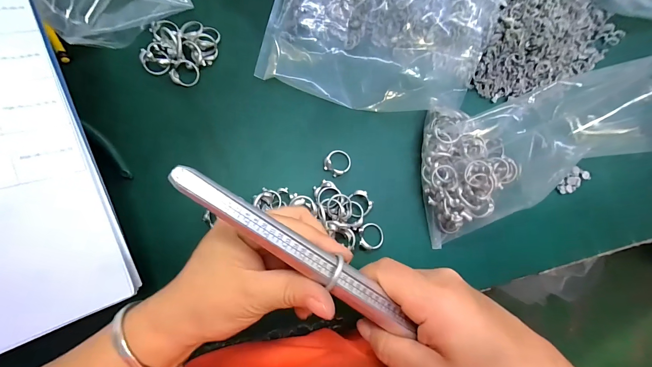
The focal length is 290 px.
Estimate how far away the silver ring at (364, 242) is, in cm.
26.5
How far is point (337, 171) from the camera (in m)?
0.269
